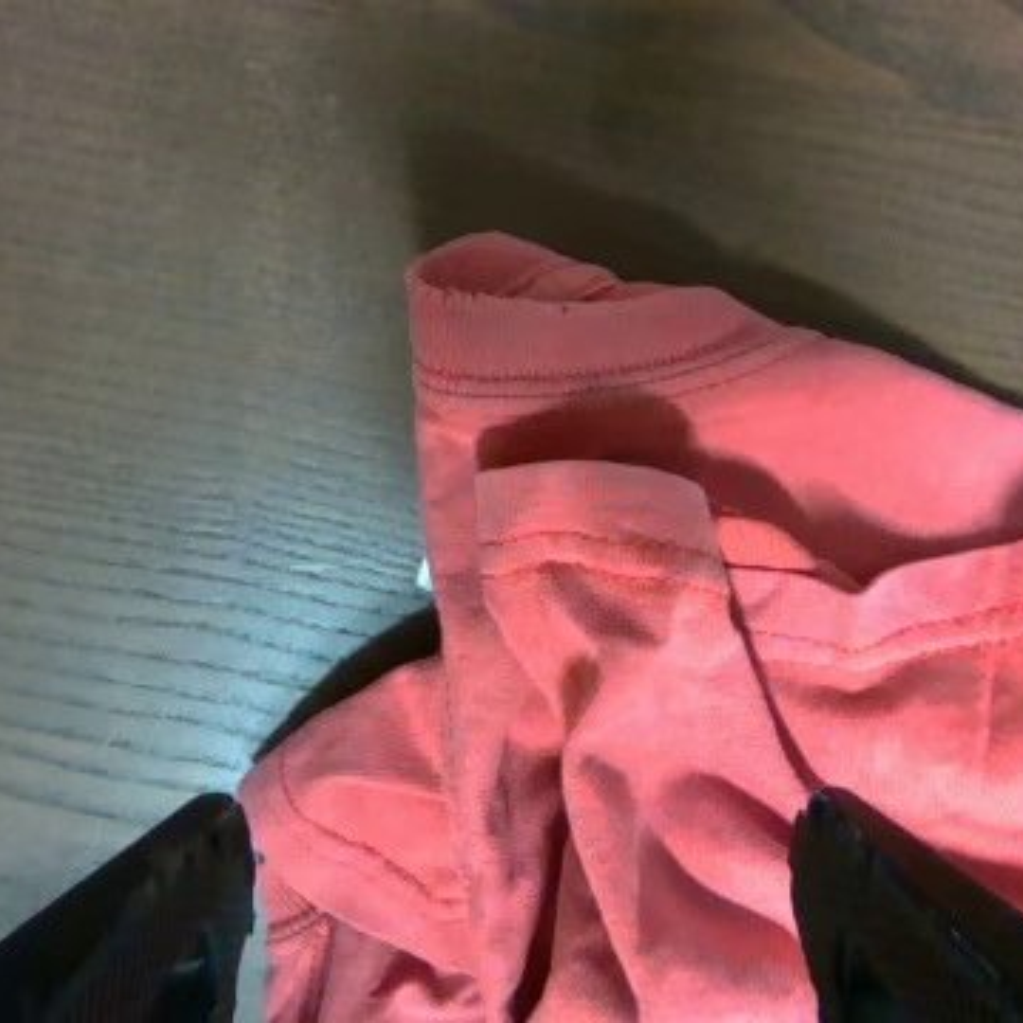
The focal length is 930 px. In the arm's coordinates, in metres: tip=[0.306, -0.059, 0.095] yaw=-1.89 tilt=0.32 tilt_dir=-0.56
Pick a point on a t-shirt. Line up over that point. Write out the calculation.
T-shirt: pixel (811, 578)
Going straight down, the gripper lands at: (484, 617)
Error right in the picture ≈ 0.069 m
Error up in the picture ≈ 0.006 m
Picture right, in the arm's axes = (cos(yaw), sin(yaw)) = (cos(-1.89), sin(-1.89)) = (-0.314, -0.949)
Picture up, in the arm's axes = (-sin(yaw), cos(yaw)) = (0.949, -0.314)
Move = error right × picture right + error up × picture up = 0.069 × (-0.314, -0.949) + 0.006 × (0.949, -0.314) = (-0.016, -0.067) m
New position = tip + move = (0.306, -0.059) + (-0.016, -0.067) = (0.290, -0.126) m
Length of the move = √((-0.016)² + (-0.067)²) = 0.069 m
Lined up before moving (within 0.02 m)? 0.069 ≥ 0.02, so no
